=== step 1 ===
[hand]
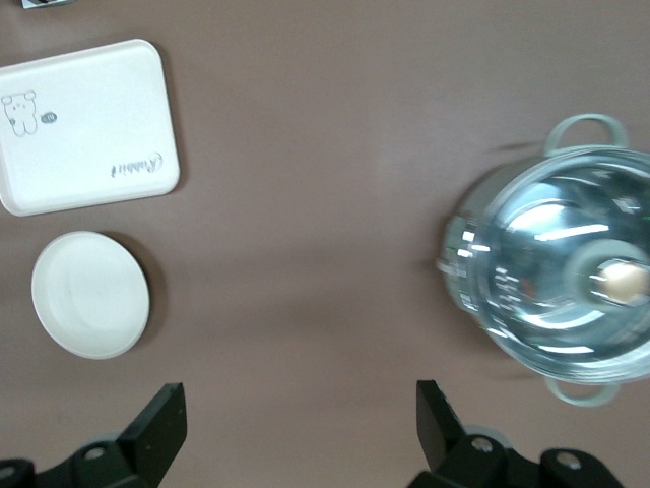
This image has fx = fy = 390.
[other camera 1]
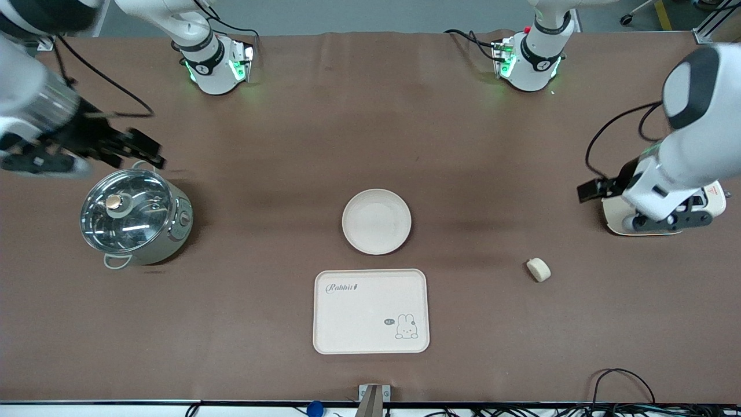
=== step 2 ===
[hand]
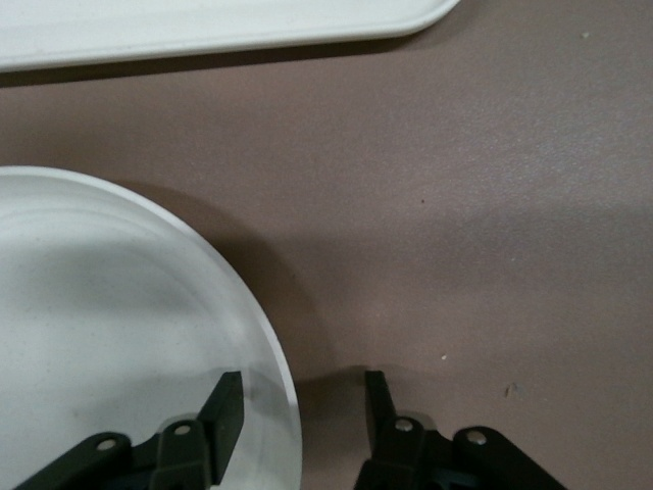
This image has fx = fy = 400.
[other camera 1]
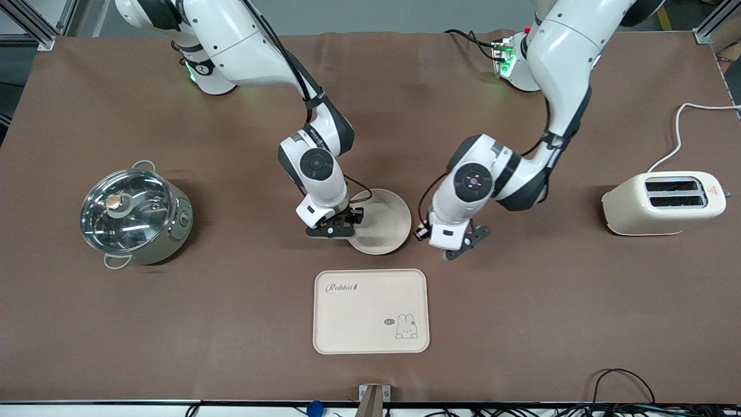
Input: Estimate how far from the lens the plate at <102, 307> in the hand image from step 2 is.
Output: The plate at <102, 307> in the hand image from step 2 is at a depth of 15.9 cm.
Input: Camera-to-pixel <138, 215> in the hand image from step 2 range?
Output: The estimated depth of pixel <138, 215> in the hand image from step 2 from the camera is 14.6 cm.
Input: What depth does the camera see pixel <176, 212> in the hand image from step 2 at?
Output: The camera is separated from pixel <176, 212> in the hand image from step 2 by 16.2 cm.
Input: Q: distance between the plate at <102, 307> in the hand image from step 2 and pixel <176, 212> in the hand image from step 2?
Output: The plate at <102, 307> in the hand image from step 2 and pixel <176, 212> in the hand image from step 2 are 4.8 cm apart.
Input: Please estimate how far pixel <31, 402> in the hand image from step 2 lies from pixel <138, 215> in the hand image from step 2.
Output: Measured point to point, pixel <31, 402> in the hand image from step 2 and pixel <138, 215> in the hand image from step 2 are 9.5 cm apart.
